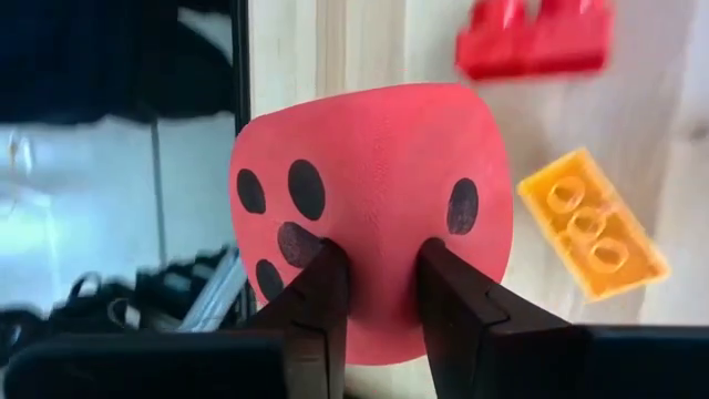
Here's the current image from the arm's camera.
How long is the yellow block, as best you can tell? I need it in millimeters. Estimated 64 millimeters.
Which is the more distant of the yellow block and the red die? The yellow block lies farther out.
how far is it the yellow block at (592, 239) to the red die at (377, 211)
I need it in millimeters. About 127 millimeters.
